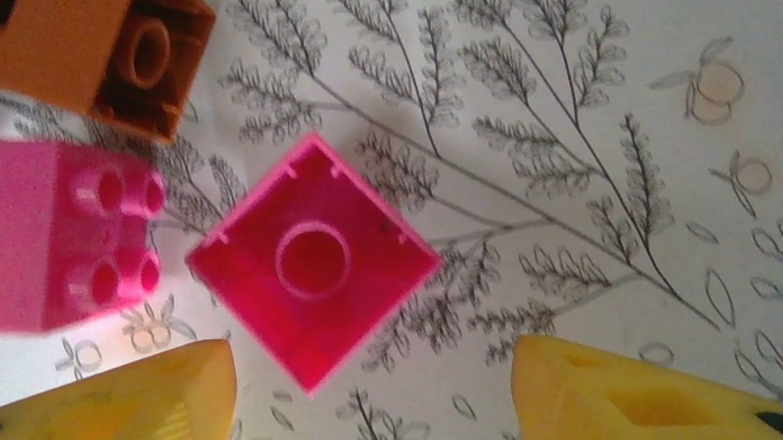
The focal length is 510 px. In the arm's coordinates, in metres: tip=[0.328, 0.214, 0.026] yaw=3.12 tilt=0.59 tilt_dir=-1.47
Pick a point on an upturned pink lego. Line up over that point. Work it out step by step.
Upturned pink lego: at (313, 258)
Where the gripper would land: (378, 349)
Gap right in the image ≈ -0.009 m
Gap up in the image ≈ 0.019 m
Image right, in the arm's axes = (cos(yaw), sin(yaw)) = (cos(3.12), sin(3.12)) = (-1.000, 0.022)
Image up, in the arm's axes = (-sin(yaw), cos(yaw)) = (-0.022, -1.000)
Move = gap right × image right + gap up × image up = -0.009 × (-1.000, 0.022) + 0.019 × (-0.022, -1.000) = (0.009, -0.019) m
Goal = tip + move = (0.328, 0.214) + (0.009, -0.019) = (0.337, 0.195) m
Length of the move = √(0.009² + (-0.019)²) = 0.021 m
Lined up before the move (within 0.02 m)? 0.021 ≥ 0.02, so no
